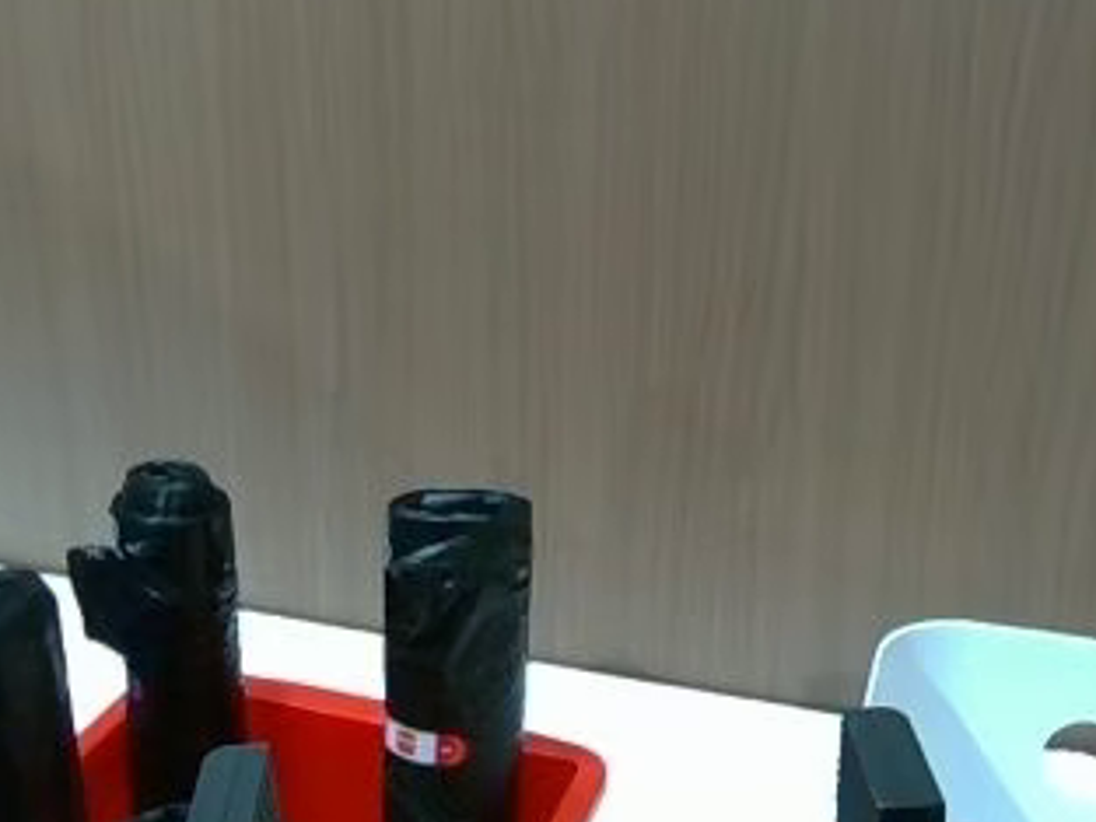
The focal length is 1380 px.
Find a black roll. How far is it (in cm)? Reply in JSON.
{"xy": [456, 578], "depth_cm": 41.3}
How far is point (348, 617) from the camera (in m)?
0.677
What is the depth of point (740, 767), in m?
0.576
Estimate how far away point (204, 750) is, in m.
0.462
